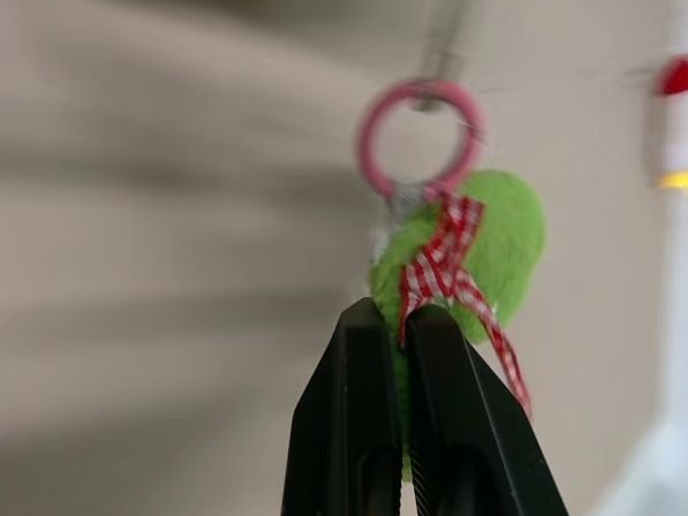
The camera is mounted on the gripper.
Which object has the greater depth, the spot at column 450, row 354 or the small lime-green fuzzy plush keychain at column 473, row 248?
small lime-green fuzzy plush keychain at column 473, row 248
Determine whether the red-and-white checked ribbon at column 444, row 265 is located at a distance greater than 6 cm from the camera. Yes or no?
Yes
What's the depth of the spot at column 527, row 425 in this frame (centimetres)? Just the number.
6.6
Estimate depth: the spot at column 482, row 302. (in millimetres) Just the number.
102
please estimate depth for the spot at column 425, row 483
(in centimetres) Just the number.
7.0
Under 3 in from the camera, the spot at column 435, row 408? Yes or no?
Yes
